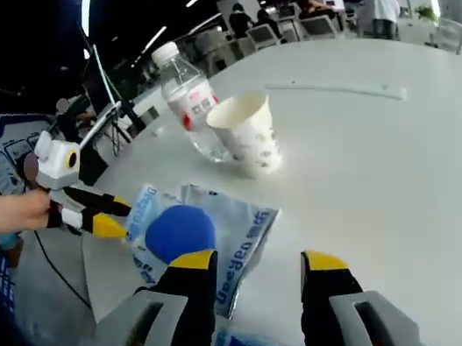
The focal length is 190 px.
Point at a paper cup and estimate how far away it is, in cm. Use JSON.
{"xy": [253, 131], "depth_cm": 16.2}
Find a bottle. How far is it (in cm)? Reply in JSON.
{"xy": [187, 90], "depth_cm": 18.5}
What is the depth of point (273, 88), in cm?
38.9
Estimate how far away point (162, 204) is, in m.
0.230
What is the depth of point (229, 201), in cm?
18.9
